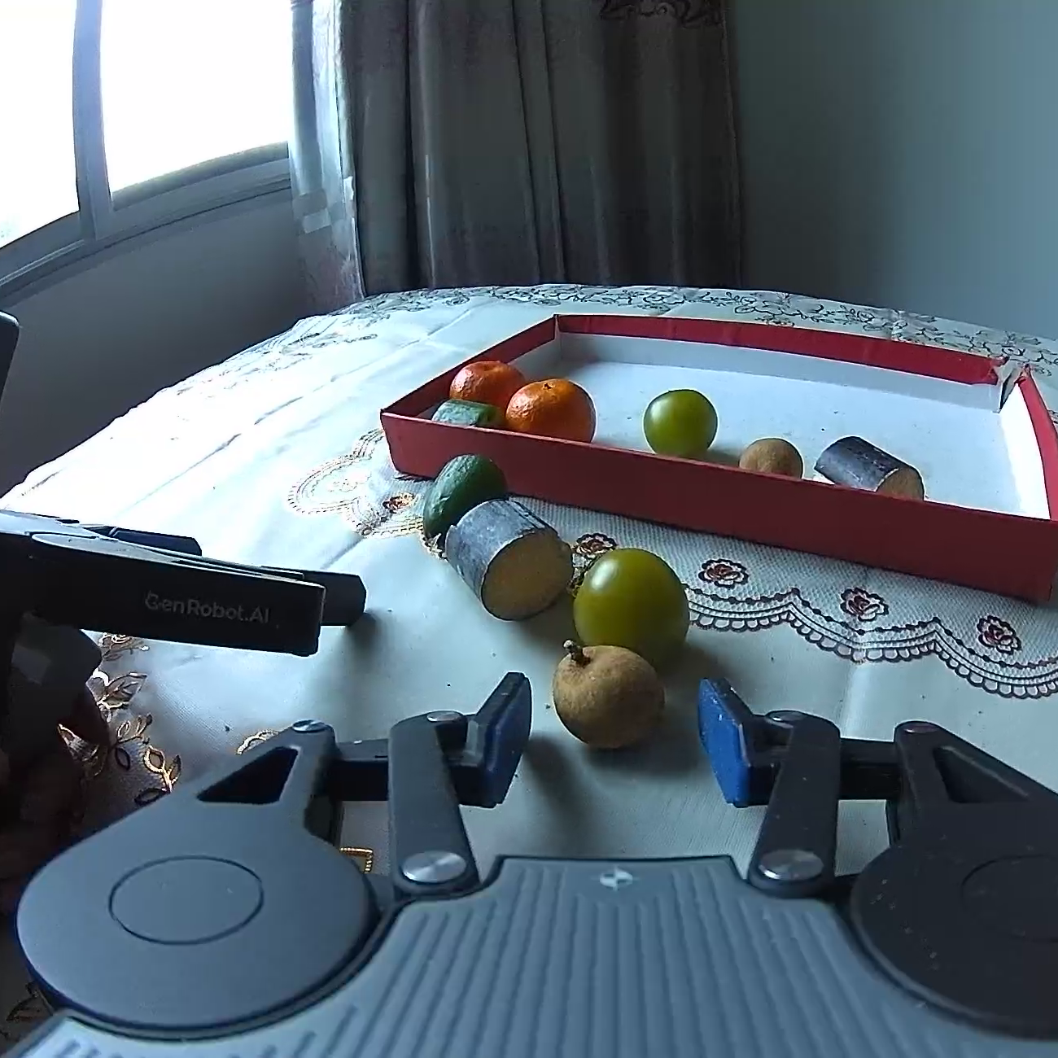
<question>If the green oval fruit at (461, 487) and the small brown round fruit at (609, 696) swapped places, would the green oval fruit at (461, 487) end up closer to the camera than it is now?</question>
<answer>Yes</answer>
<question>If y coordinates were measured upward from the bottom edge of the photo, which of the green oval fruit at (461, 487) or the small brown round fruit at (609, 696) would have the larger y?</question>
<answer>The green oval fruit</answer>
